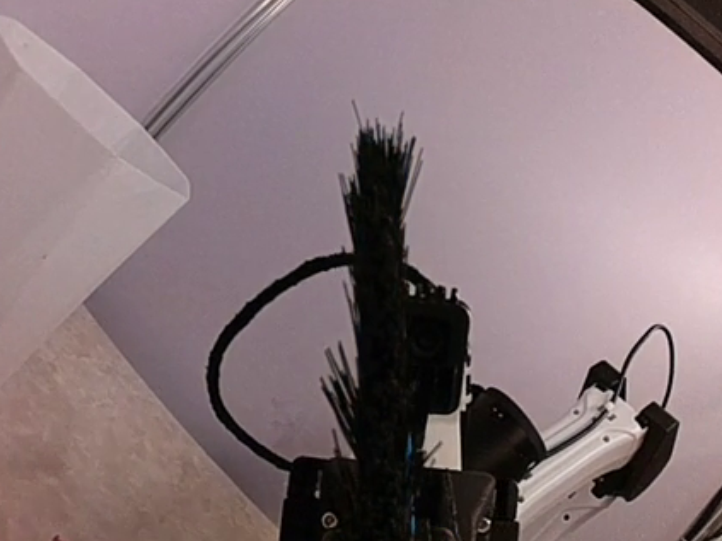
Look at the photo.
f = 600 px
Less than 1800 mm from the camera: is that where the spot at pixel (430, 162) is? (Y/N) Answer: Y
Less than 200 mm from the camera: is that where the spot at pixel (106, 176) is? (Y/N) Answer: N
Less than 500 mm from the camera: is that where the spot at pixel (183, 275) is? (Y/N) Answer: N
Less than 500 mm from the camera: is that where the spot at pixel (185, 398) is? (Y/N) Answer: N
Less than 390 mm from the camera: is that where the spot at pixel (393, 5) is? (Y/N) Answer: N
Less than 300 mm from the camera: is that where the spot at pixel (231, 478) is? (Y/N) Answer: N
